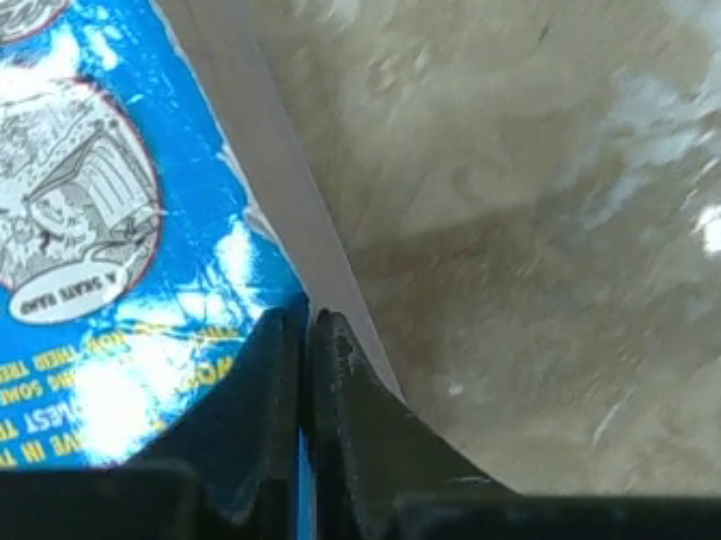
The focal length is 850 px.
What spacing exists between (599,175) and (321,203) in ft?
0.167

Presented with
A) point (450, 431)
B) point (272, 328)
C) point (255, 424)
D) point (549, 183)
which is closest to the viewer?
point (255, 424)

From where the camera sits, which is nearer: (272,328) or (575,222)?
(272,328)

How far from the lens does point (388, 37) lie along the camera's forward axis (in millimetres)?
150

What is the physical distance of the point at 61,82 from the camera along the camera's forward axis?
0.144 meters

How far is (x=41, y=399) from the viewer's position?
0.165m

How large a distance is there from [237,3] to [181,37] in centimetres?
2.0

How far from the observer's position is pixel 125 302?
0.154 m

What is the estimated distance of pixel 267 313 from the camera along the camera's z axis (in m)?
0.141

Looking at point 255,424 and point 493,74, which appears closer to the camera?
point 255,424

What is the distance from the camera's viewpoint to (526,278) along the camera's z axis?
0.160 meters

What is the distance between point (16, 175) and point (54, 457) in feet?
0.189

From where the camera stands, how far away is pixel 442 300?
16.5 cm

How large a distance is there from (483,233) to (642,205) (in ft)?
0.093

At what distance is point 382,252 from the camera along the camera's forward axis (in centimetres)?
16.5

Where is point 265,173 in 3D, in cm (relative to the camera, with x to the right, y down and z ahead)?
(-1.7, -1.7, 14.8)

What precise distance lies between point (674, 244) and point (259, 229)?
0.073 metres

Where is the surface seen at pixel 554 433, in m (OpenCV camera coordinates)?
(0.038, 0.032, 0.170)

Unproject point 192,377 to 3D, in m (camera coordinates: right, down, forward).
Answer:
(-0.031, 0.020, 0.155)

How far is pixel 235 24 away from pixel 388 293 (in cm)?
5.9

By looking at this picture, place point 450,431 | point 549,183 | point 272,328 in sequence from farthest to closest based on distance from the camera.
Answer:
point 450,431 → point 549,183 → point 272,328

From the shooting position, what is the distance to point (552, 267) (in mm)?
158
